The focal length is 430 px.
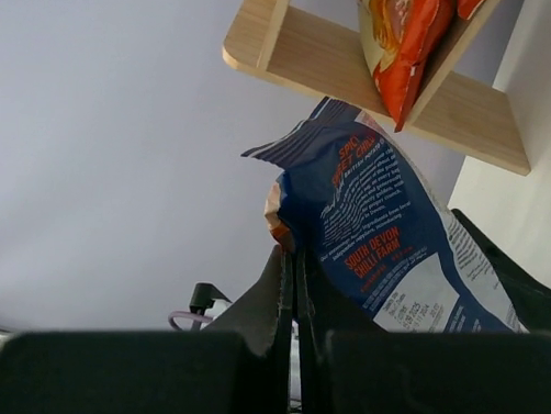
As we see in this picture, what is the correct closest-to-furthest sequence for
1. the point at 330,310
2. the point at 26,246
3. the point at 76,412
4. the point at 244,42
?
the point at 76,412, the point at 330,310, the point at 244,42, the point at 26,246

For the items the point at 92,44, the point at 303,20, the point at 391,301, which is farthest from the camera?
the point at 92,44

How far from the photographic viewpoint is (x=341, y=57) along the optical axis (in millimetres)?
632

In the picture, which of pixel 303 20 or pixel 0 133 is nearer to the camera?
pixel 303 20

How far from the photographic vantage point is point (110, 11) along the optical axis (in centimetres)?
75.1

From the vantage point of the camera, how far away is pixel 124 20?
2.477 feet

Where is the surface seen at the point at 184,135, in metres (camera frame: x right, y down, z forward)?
(-0.166, -0.132, 0.804)

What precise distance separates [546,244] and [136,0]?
0.751m

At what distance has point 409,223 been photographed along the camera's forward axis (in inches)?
6.27

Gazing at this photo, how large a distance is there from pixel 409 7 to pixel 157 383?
545 millimetres

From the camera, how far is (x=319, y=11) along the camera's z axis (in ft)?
2.600

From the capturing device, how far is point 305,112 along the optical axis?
804 millimetres

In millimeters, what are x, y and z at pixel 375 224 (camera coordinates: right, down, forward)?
(36, 6, 152)

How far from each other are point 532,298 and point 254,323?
0.216 m

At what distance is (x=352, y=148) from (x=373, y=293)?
0.167 feet

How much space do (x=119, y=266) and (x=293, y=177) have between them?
0.794m

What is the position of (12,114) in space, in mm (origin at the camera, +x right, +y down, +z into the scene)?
(-468, -165, 784)

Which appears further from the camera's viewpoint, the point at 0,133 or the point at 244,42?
the point at 0,133

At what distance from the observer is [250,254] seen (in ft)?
2.819

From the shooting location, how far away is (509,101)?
0.711 meters

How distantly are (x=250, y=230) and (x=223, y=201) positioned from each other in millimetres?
77

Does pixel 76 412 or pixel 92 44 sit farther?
pixel 92 44

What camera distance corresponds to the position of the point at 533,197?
1.919ft
